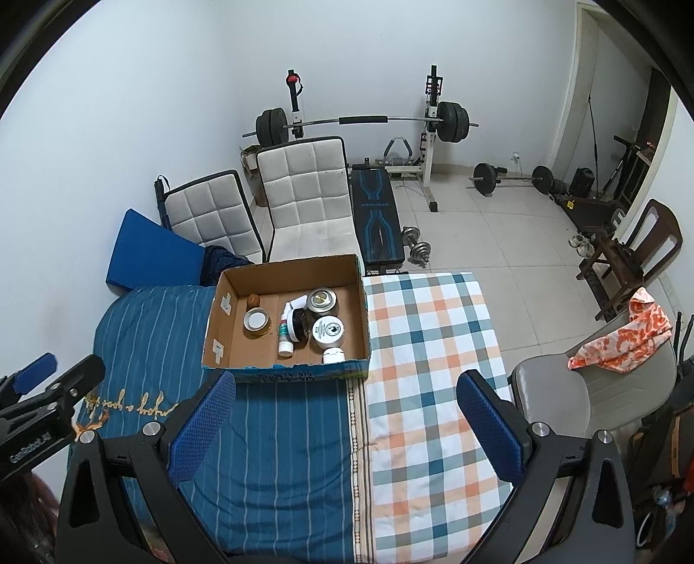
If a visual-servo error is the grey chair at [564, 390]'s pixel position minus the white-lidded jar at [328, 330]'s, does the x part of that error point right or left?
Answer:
right
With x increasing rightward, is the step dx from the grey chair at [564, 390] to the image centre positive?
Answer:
no
